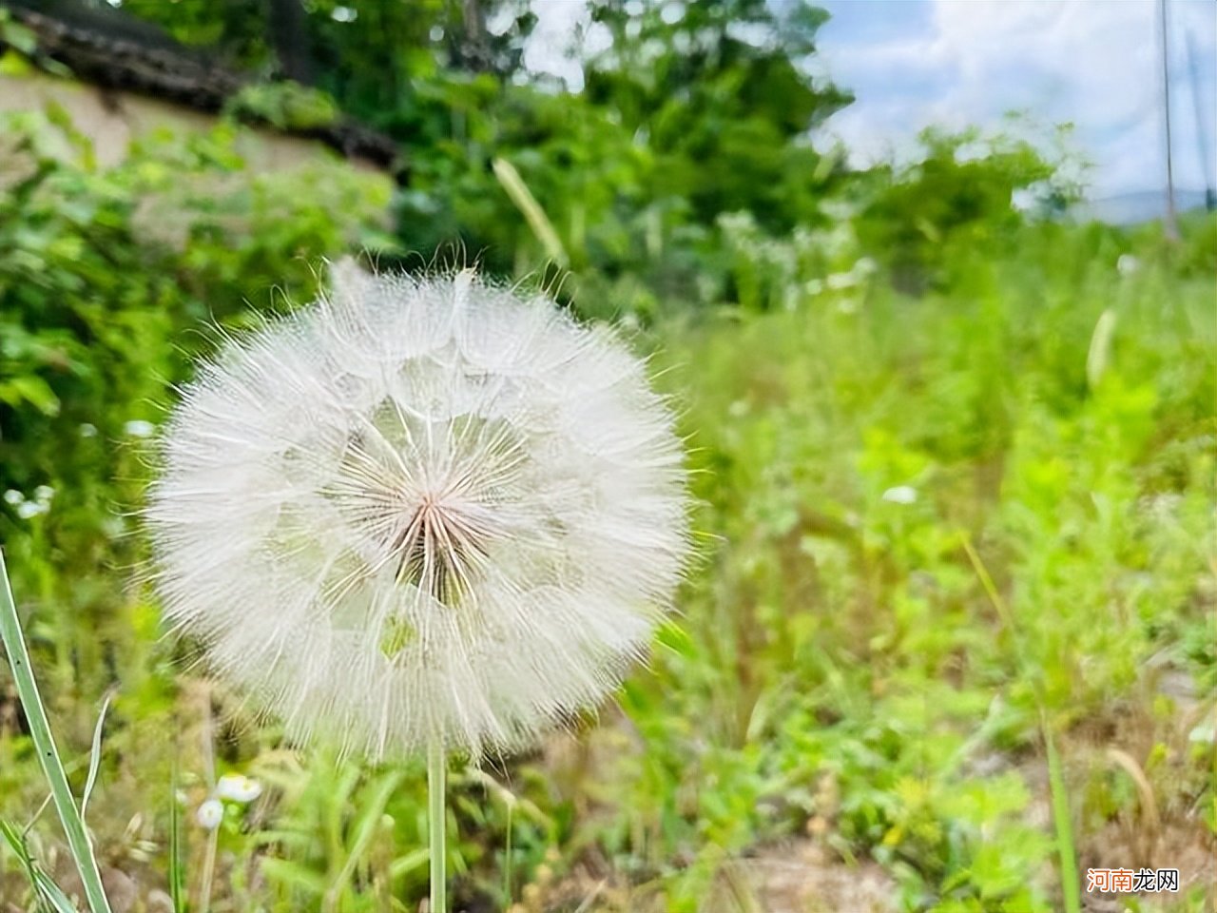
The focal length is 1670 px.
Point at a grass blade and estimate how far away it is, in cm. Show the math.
Location: (95, 753)
Opposite edges: (82, 820), (111, 688)
Size in pixels = √((111 - 82)² + (820 - 688)²) = 135 px
True size ≈ 2.0 cm
Depth = focal length · true size / size in pixels = 1670 · 2.0 / 135 = 24.7 cm
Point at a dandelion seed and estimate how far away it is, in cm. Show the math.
Location: (421, 514)
Opposite edges: (151, 521), (685, 507)
Size in pixels = √((685 - 151)² + (521 - 507)²) = 534 px
True size ≈ 8.4 cm
Depth = focal length · true size / size in pixels = 1670 · 8.4 / 534 = 26.3 cm
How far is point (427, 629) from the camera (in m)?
0.246
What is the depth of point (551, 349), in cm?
28.2
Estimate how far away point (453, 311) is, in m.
0.284
